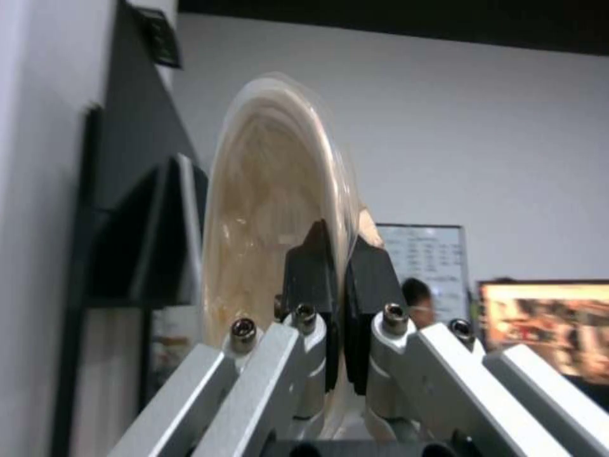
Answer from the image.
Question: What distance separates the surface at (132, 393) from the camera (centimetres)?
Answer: Its depth is about 116.7 centimetres.

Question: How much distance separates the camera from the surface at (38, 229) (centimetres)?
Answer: Approximately 78.0 centimetres.

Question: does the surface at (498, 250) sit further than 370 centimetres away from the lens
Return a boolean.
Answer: false

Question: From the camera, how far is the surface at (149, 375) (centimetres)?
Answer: Looks like 125.9 centimetres.

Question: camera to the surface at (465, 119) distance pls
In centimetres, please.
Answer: Approximately 283.8 centimetres.

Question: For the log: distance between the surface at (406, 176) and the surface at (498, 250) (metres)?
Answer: About 0.969 metres apart.

